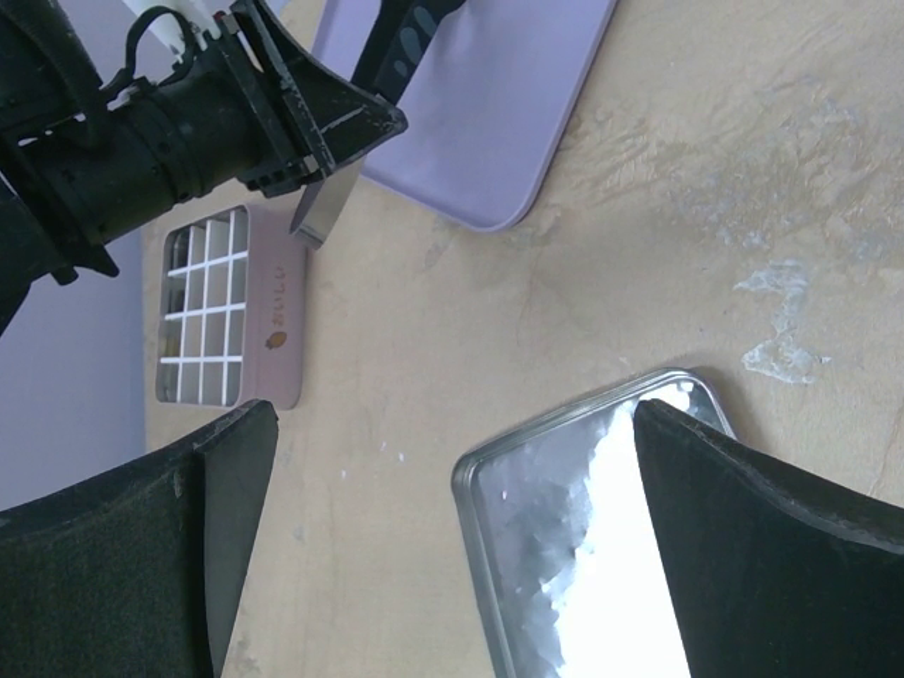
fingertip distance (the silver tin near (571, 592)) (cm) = 24.2
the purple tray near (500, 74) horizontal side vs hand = right
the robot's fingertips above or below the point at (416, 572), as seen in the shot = above
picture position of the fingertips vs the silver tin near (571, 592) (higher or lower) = higher
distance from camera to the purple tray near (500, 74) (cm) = 41.3
